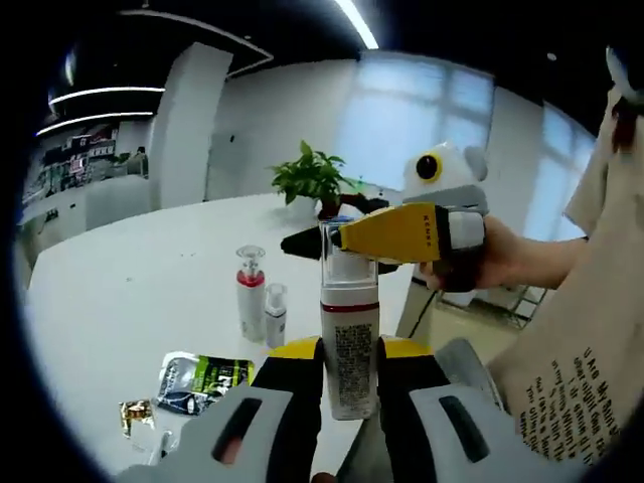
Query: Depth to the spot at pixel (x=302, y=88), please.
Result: 2.1m
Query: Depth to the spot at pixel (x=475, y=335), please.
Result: 1.6m
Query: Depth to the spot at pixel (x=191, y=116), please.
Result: 1.7m
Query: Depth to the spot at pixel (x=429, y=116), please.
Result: 1.8m
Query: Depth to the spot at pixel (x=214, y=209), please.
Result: 0.9m
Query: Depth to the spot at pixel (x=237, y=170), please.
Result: 2.7m
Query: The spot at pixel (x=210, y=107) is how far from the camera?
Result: 1.9m
